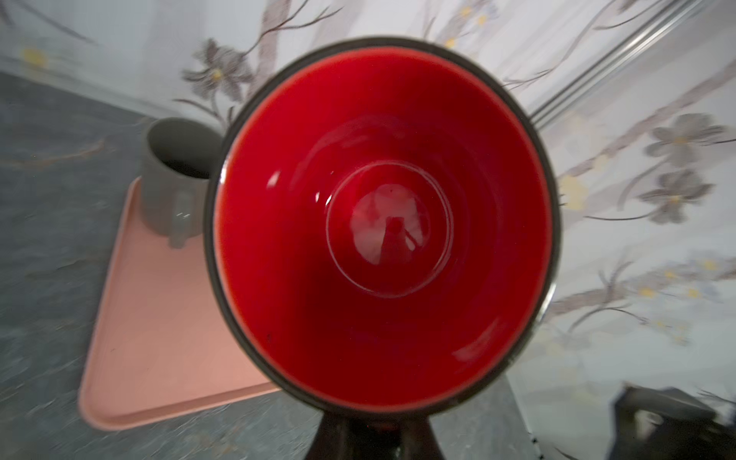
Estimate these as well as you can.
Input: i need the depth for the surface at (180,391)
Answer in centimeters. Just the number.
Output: 26
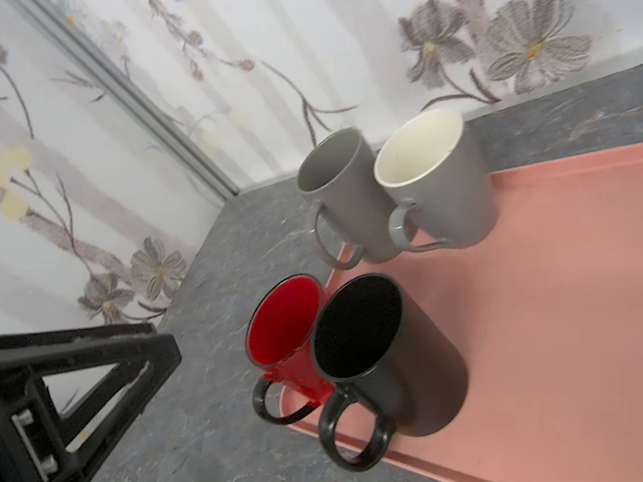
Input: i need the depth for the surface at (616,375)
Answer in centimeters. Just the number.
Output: 29
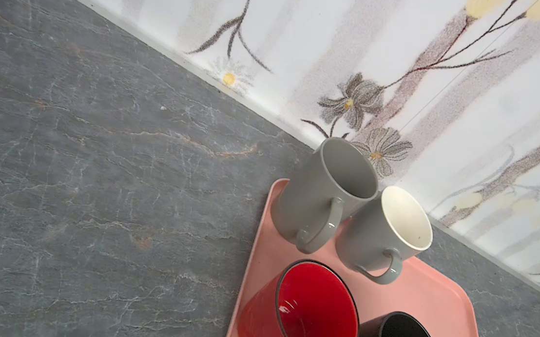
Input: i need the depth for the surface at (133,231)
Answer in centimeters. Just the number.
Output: 32
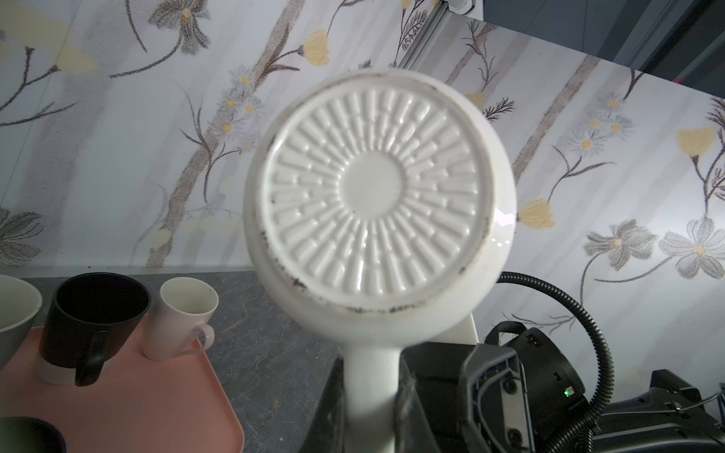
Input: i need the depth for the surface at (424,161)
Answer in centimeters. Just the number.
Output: 8
